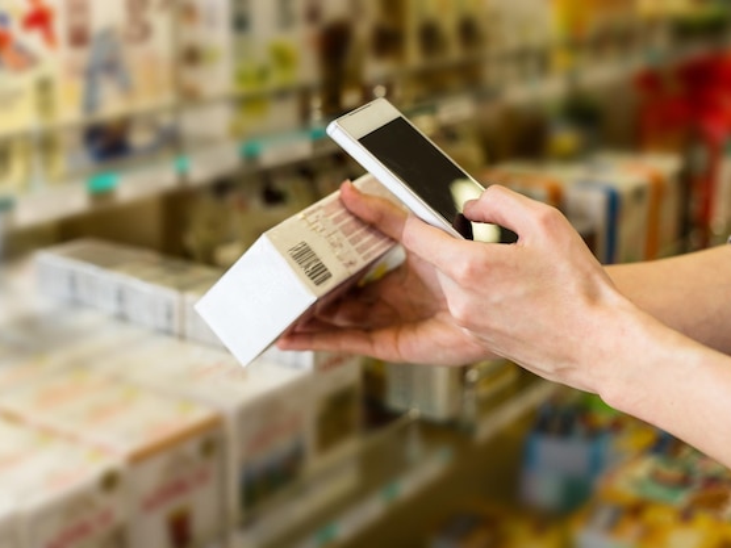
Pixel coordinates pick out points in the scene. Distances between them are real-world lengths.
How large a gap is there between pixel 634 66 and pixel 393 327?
162cm

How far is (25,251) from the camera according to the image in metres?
1.43

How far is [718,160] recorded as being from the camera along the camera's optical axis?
88.5 inches

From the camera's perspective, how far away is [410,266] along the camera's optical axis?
3.31ft

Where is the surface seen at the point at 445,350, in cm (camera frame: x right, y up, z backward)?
(7, -7, -98)

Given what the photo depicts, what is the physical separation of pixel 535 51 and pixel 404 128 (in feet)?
4.12

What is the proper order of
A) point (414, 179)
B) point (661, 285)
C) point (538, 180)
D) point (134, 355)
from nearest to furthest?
point (414, 179) → point (661, 285) → point (134, 355) → point (538, 180)

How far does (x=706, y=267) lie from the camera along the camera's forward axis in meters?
1.04

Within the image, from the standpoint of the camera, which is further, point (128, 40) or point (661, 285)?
point (128, 40)

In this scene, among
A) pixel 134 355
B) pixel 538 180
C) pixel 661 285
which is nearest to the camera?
pixel 661 285

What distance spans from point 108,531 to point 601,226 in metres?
0.92

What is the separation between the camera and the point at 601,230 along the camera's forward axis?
1618mm

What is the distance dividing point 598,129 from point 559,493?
0.86 m

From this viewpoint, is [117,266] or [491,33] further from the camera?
[491,33]

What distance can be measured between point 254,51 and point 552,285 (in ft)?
2.59

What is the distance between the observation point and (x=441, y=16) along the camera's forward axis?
5.73 feet

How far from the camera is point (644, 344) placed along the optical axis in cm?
76

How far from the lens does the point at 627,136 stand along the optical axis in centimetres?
243

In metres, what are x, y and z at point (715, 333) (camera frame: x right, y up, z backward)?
(0.34, -0.06, -1.02)

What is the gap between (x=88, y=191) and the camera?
1205 millimetres

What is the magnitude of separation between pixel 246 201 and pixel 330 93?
0.19 metres

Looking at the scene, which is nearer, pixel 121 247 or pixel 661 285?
pixel 661 285

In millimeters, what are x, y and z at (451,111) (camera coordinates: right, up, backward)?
(119, 226, -1477)
